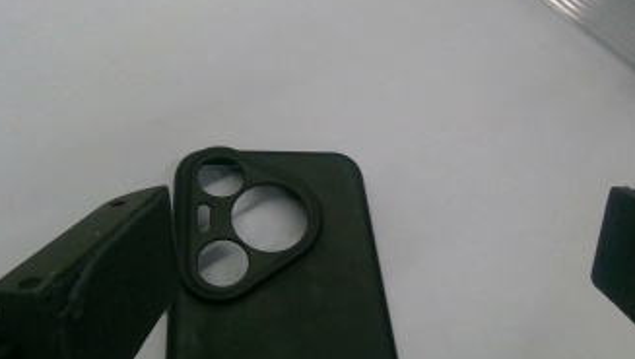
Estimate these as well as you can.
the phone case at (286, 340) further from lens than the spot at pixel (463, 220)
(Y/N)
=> N.
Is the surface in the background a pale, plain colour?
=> Yes, it is.
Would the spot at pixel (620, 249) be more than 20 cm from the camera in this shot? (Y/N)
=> N.
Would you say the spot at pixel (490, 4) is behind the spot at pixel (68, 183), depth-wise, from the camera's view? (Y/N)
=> Y.
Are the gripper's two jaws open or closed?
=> They are open.
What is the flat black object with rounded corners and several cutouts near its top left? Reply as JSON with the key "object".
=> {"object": "phone case"}
